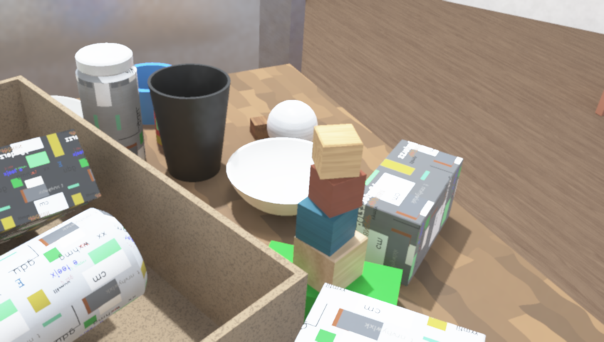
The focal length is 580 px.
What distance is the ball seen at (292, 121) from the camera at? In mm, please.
about 688mm
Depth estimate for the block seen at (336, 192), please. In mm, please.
about 428mm
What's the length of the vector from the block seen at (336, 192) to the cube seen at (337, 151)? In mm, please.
about 33mm
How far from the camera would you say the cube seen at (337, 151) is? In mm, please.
about 415mm
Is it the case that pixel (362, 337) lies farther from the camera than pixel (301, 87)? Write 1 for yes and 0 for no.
0
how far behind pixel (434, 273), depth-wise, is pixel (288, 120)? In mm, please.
about 129mm
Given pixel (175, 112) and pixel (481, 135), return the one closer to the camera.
pixel (175, 112)
